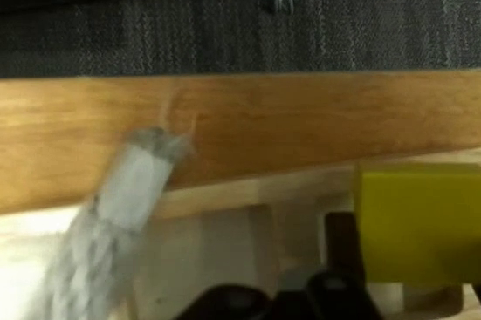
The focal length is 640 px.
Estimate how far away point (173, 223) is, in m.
0.167
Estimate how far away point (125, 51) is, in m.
1.026
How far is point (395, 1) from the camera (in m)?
1.126
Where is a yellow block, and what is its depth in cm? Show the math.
Position in the image: (422, 201)
Endpoints: (424, 164), (424, 284)
Apparent size = 284 − 164 = 120 px
Actual size ≈ 2.9 cm
Distance = focal length × actual size / apparent size = 640 × 2.9 / 120 = 15.5 cm
